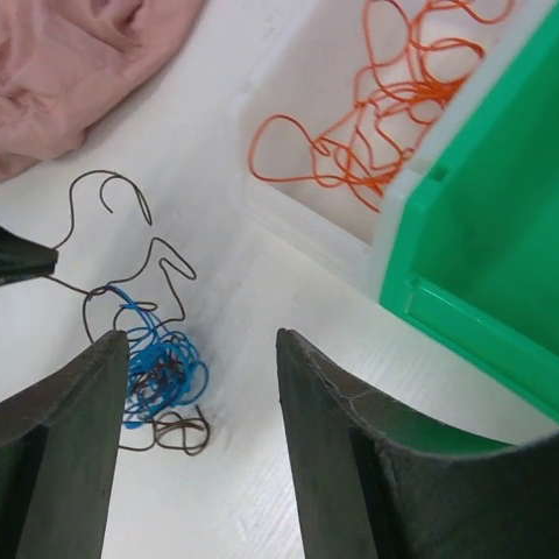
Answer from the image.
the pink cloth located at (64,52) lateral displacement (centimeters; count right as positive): -11.9
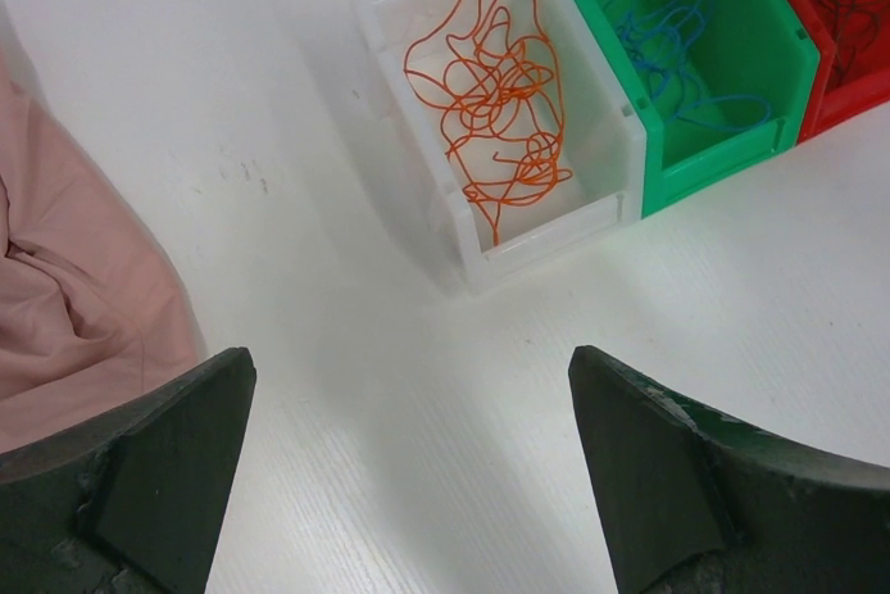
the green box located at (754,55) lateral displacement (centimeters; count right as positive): 21.9
